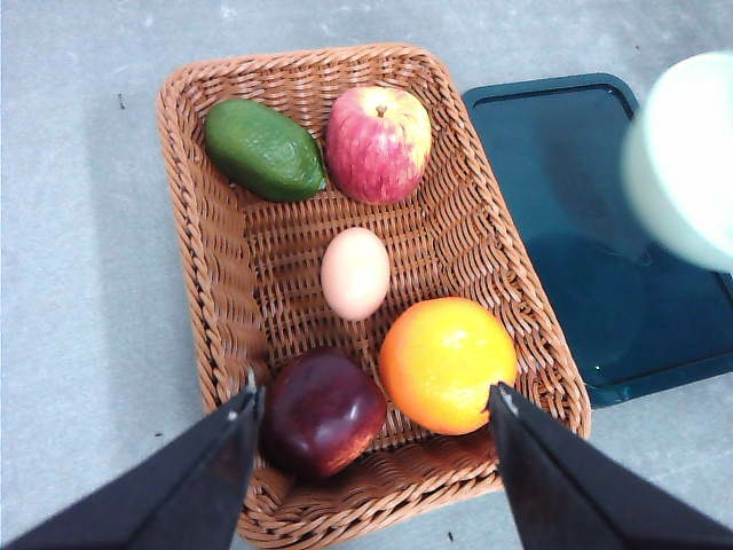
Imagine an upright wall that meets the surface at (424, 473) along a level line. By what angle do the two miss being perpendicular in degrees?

70

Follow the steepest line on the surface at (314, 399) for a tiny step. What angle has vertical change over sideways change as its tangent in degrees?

4

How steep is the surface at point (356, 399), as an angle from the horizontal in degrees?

20

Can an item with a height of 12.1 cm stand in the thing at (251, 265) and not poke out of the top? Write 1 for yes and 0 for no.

0

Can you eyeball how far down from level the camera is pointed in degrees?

66

